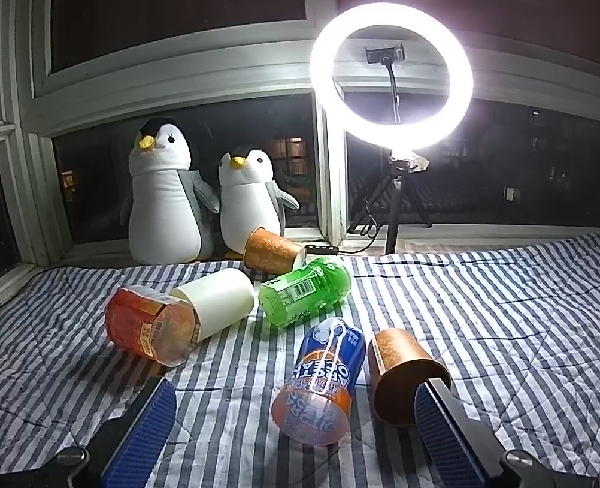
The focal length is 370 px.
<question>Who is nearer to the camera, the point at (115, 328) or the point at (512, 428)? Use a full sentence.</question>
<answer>Of the point at (115, 328) and the point at (512, 428), the shallower in depth is the point at (512, 428).</answer>
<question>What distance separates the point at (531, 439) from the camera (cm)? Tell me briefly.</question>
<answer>The point at (531, 439) is at a depth of 26.0 centimetres.</answer>
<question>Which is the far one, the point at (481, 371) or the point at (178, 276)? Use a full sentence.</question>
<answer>Measured from the camera, the farther of the point at (481, 371) and the point at (178, 276) is the point at (178, 276).</answer>
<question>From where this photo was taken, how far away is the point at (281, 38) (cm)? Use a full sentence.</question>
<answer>The range from the camera to the point at (281, 38) is 62.8 centimetres.</answer>
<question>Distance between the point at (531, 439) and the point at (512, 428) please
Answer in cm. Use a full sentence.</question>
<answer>The vector from the point at (531, 439) to the point at (512, 428) has a length of 2.4 centimetres.</answer>
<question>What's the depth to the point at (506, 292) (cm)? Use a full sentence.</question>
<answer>The camera sees the point at (506, 292) at a depth of 51.6 centimetres.</answer>
